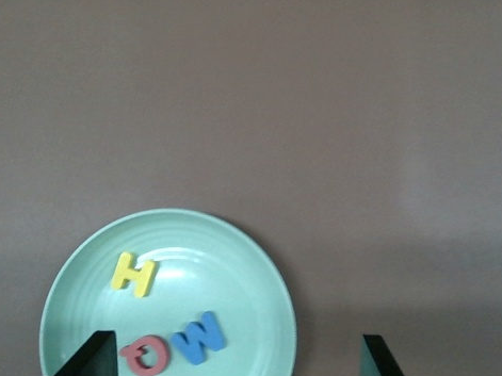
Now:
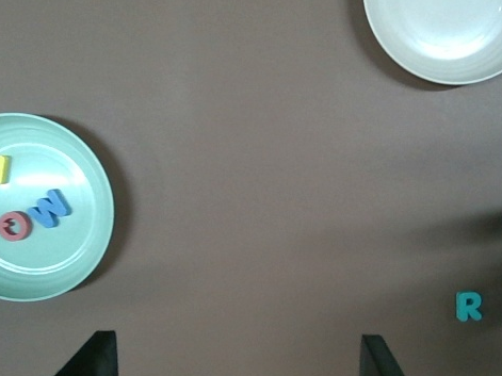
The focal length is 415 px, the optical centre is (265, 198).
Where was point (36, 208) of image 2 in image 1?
[182, 334]
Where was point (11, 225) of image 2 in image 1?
[143, 353]
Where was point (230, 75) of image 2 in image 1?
[449, 184]
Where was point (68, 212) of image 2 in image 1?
[224, 345]
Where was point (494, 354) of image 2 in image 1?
out of view
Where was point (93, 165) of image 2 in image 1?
[269, 286]
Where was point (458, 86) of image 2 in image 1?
out of view
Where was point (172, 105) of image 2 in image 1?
[372, 216]
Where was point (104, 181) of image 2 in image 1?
[283, 307]
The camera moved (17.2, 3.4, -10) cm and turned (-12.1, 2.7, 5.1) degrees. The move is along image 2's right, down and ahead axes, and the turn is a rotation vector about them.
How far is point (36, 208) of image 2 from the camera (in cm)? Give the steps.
Same point in image 1: (182, 334)
Lens distortion: small
Without the rotation = (182, 334) rotated by (12.1, -2.7, -5.1) degrees = (174, 250)
Shift in x = 174 - 36 = 138 px
Pixels from centre = 174 - 265 = -91 px
Depth = (focal length · move right - pixels from centre · move ahead) / shift = (415 · 17.2 - (-91) · (-10)) / 138 = (7138 - 910) / 138 = 6228 / 138 = 45.1 cm
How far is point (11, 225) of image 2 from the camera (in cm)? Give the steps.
Same point in image 1: (143, 353)
Lens distortion: small
Without the rotation = (143, 353) rotated by (12.1, -2.7, -5.1) degrees = (139, 271)
Shift in x = 139 - 11 = 128 px
Pixels from centre = 139 - 265 = -126 px
Depth = (focal length · move right - pixels from centre · move ahead) / shift = (415 · 17.2 - (-126) · (-10)) / 128 = (7138 - 1260) / 128 = 5878 / 128 = 45.9 cm
